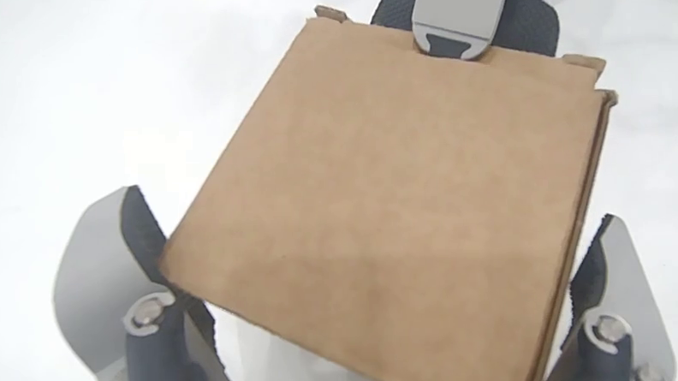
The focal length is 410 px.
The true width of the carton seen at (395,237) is 83 millimeters.
